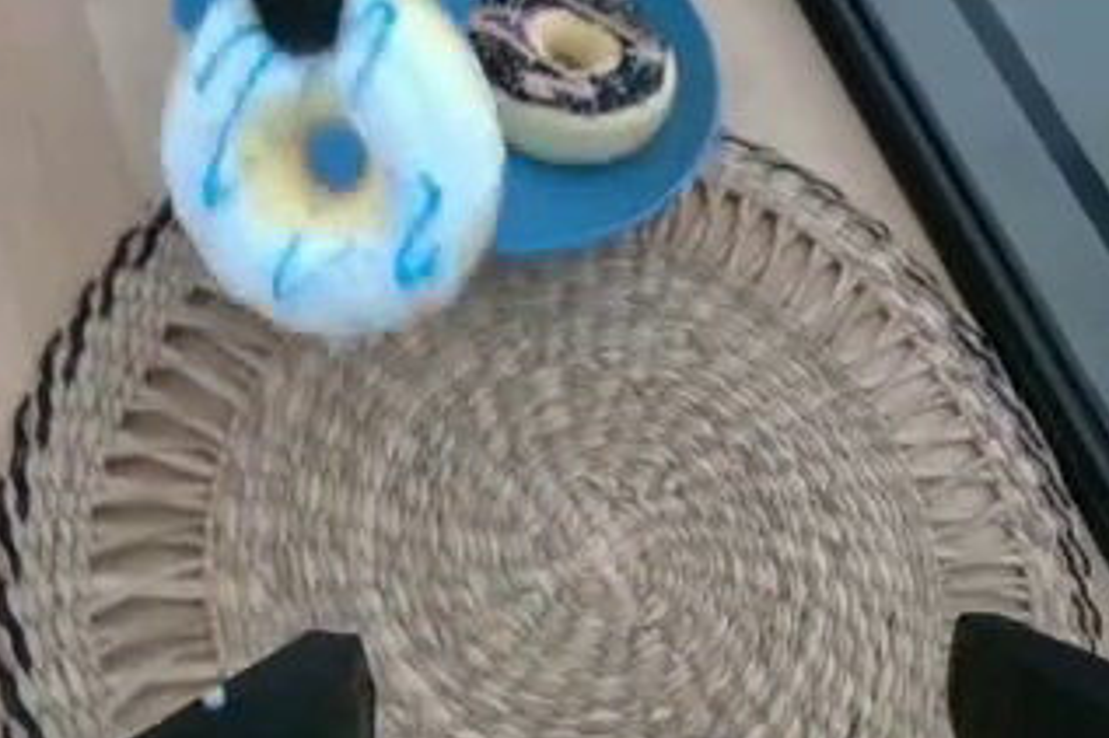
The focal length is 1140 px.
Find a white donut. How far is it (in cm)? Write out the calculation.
Position in the image: (330, 253)
Opposite edges: (171, 199), (494, 106)
Span in the image = sqrt((494 - 171)^2 + (199 - 106)^2) = 336 px
Actual span: about 7.8 cm
Depth = focal length * actual span / span in the image = 1140 * 7.8 / 336 = 26.5 cm
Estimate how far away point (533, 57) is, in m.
0.406
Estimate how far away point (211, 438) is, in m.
0.356
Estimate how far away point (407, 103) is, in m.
0.248
